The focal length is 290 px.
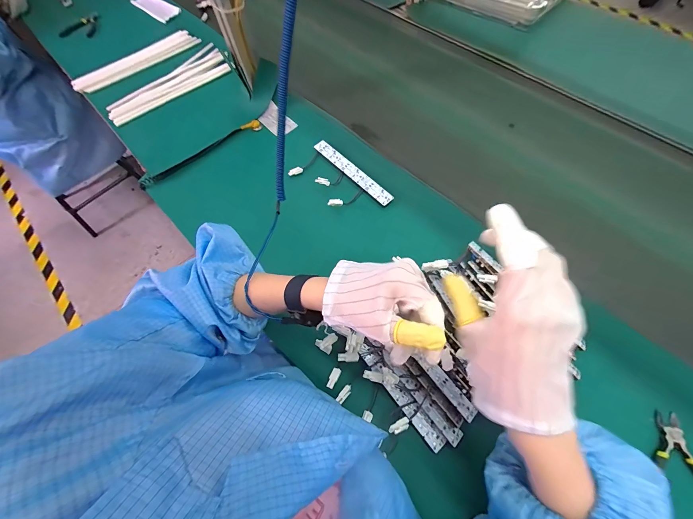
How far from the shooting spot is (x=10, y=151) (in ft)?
4.607

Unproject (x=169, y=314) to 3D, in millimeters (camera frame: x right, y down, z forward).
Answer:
(-185, 57, 306)

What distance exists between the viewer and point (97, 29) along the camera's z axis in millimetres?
1075

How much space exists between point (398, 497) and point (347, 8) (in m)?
0.978

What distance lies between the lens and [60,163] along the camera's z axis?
138.6 centimetres

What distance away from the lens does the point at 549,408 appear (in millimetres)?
203

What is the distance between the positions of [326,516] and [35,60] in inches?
91.00

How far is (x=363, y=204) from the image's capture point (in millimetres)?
521

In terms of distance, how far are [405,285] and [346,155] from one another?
1.344ft

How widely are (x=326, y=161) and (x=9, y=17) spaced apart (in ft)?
6.063

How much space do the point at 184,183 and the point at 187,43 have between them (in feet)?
1.851

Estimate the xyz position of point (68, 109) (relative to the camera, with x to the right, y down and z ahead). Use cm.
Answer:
(-128.1, -69.3, 135.3)

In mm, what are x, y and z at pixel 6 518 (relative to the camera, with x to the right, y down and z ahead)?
(-160, 122, 138)

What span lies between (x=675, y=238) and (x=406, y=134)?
1.971 feet

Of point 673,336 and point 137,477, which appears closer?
point 137,477

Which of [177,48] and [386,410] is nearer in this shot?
[386,410]

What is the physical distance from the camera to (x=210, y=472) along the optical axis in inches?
7.46

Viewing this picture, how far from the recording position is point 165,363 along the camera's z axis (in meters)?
0.245

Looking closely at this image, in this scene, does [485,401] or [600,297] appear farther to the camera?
[600,297]

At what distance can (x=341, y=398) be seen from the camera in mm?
377

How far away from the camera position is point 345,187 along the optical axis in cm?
54.1

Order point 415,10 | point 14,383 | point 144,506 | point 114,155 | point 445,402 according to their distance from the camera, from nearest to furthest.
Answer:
point 144,506 < point 14,383 < point 445,402 < point 415,10 < point 114,155

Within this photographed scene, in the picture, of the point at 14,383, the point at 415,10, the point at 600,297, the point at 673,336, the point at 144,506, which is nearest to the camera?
the point at 144,506
